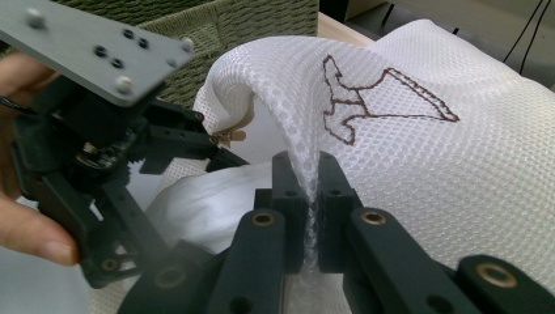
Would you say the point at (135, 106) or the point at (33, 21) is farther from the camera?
point at (135, 106)
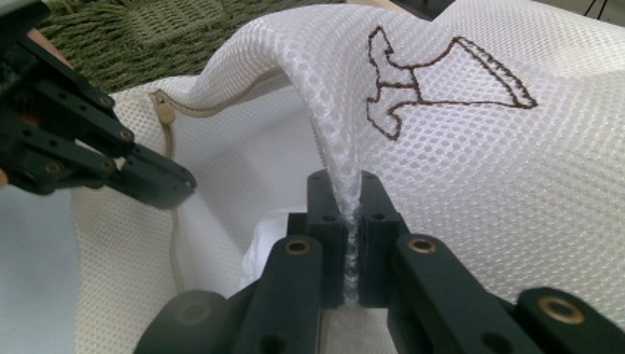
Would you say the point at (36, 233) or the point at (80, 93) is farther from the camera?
point at (36, 233)
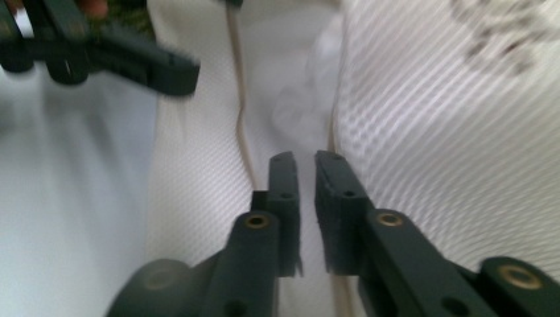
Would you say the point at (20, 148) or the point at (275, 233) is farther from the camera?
point at (20, 148)
